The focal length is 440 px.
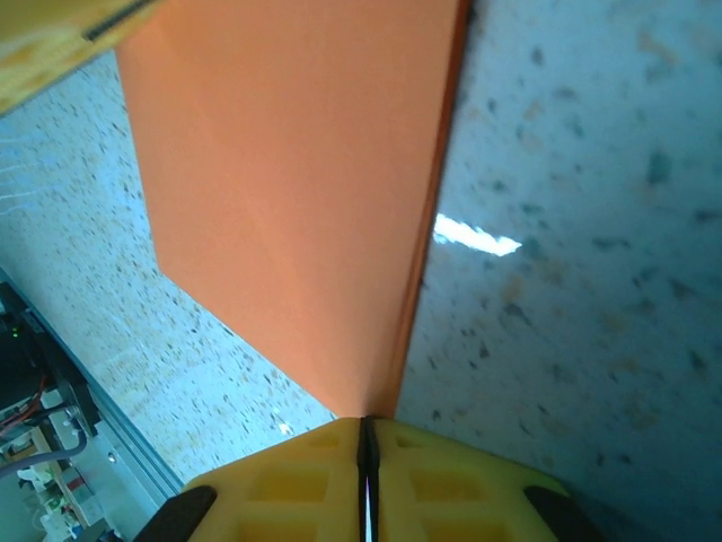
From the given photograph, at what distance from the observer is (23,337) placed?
0.380 meters

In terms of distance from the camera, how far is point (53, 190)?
19.3cm

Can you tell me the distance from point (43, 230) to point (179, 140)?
18.9 centimetres

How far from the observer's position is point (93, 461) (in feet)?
1.631

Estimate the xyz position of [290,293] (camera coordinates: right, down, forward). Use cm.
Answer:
(-1.5, 0.4, 9.5)

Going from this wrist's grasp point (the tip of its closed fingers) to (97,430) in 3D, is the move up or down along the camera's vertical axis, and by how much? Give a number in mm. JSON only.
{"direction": "down", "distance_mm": 97}

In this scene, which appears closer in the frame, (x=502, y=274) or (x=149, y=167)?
(x=502, y=274)

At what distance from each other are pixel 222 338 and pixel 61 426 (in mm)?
402

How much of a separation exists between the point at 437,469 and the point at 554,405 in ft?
0.068

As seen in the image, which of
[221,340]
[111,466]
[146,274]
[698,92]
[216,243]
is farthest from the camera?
[111,466]

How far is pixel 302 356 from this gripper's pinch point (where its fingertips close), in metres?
0.024

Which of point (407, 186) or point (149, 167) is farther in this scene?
point (149, 167)

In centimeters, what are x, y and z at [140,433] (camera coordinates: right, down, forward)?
(-13.9, 9.8, 27.4)

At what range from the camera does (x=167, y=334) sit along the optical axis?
16.2 centimetres

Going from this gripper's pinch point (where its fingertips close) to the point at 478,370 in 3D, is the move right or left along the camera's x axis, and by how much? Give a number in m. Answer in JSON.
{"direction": "right", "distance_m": 0.016}

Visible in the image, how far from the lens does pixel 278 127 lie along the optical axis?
77mm

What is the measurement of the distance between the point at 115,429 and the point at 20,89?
0.308 meters

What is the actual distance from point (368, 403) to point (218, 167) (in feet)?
0.195

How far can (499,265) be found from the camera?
5.9 cm

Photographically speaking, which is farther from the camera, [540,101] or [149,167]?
[149,167]

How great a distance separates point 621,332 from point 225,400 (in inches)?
5.03

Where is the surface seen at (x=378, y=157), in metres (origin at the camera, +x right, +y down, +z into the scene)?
(0.002, -0.017, 0.065)

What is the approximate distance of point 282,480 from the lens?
0.069 meters

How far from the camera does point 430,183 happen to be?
60mm

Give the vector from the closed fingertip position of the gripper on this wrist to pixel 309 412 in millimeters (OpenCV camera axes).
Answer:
(-15, 0, 17)

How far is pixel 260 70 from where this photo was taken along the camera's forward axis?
7.4cm

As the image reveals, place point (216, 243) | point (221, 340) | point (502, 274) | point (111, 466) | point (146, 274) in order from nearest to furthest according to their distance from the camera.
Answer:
point (502, 274), point (216, 243), point (221, 340), point (146, 274), point (111, 466)
